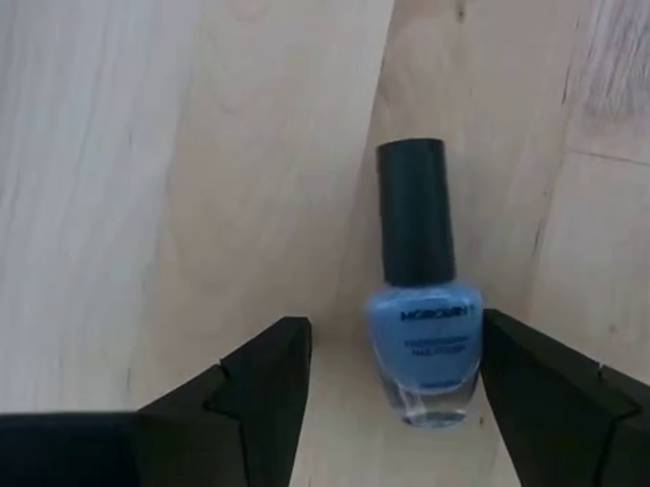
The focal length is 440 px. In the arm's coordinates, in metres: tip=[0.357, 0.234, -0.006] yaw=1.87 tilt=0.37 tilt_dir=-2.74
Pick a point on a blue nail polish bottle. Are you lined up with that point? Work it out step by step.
Blue nail polish bottle: at (424, 325)
Spot straight below the gripper: (393, 324)
Gap right in the picture: about 0.005 m
Gap up in the picture: about 0.004 m
Picture right, in the arm's axes = (cos(yaw), sin(yaw)) = (cos(1.87), sin(1.87)) = (-0.295, 0.956)
Picture up, in the arm's axes = (-sin(yaw), cos(yaw)) = (-0.956, -0.295)
Move = gap right * picture right + gap up * picture up = 0.005 * (-0.295, 0.956) + 0.004 * (-0.956, -0.295) = (-0.005, 0.004) m
Target = tip + move = (0.357, 0.234) + (-0.005, 0.004) = (0.352, 0.238) m
Distance to move = sqrt((-0.005)^2 + 0.004^2) = 0.006 m
Lined up (within 0.02 m)? 0.006 < 0.02, so yes
